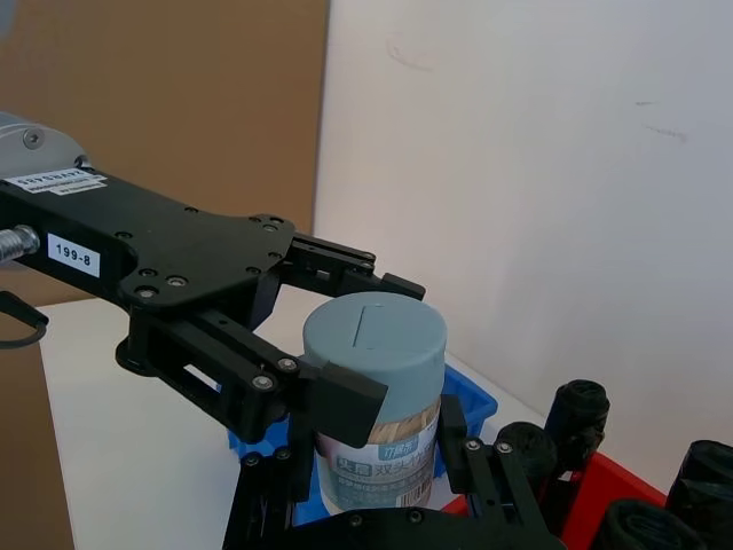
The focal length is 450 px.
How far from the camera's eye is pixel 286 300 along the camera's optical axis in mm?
775

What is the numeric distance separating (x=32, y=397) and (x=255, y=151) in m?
0.513

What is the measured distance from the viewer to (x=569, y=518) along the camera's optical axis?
425 mm

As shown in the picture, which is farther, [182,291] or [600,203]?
[600,203]

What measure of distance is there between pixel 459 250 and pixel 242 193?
0.398 meters

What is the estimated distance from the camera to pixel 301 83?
773mm

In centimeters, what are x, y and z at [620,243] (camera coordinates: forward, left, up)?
(45.9, -26.1, 3.3)

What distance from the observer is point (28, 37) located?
54.6 centimetres

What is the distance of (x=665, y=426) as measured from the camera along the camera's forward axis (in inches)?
17.86

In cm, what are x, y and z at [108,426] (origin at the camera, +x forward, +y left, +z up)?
(46.1, 26.5, -15.6)

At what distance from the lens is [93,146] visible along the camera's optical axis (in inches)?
24.87

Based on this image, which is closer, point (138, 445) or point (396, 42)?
point (138, 445)

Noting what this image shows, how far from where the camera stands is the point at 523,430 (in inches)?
11.44

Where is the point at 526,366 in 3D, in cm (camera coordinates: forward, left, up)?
(57.3, -20.5, -11.5)

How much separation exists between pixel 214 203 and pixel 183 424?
410 millimetres

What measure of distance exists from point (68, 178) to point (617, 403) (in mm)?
533

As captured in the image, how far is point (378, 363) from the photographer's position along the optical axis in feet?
0.405

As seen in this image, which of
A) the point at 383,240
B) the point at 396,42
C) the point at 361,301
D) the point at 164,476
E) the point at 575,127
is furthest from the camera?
the point at 383,240

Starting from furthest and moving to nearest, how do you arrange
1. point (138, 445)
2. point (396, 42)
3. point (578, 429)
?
point (396, 42) → point (138, 445) → point (578, 429)

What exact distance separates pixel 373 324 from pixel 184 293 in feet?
0.183

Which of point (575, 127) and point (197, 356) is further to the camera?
point (575, 127)

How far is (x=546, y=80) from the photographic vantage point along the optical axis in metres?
0.492

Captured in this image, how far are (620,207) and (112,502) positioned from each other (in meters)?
0.549
